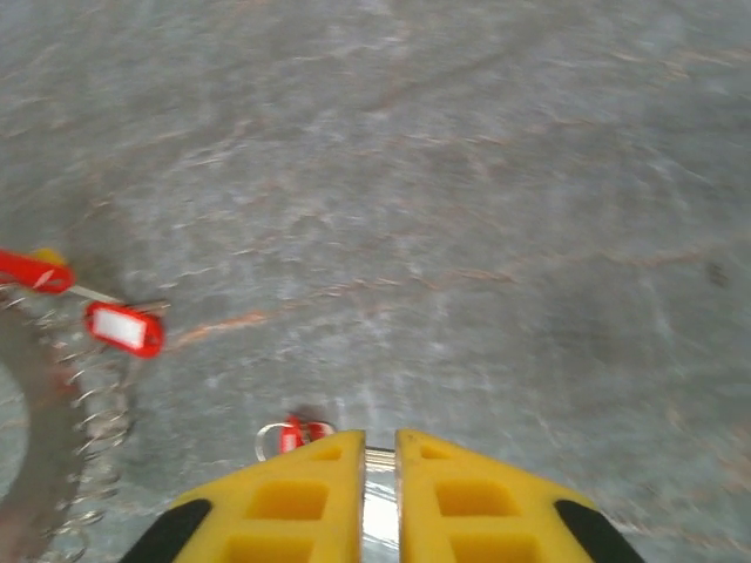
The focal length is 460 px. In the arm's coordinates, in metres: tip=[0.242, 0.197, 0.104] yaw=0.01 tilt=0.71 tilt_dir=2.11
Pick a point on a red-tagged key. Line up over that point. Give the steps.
Red-tagged key: pixel (126, 329)
Going straight down, the gripper lands at: (475, 400)
Offset right in the image ~ -0.169 m
Offset up in the image ~ 0.030 m
Image right, in the arm's axes = (cos(yaw), sin(yaw)) = (cos(0.01), sin(0.01)) = (1.000, 0.010)
Image up, in the arm's axes = (-sin(yaw), cos(yaw)) = (-0.010, 1.000)
Move = offset right * image right + offset up * image up = -0.169 * (1.000, 0.010) + 0.030 * (-0.010, 1.000) = (-0.169, 0.028) m
New position = tip + move = (0.242, 0.197) + (-0.169, 0.028) = (0.073, 0.225) m
Distance to move = sqrt((-0.169)**2 + 0.028**2) = 0.171 m
Lined up before moving (within 0.02 m)? 0.171 >= 0.02, so no
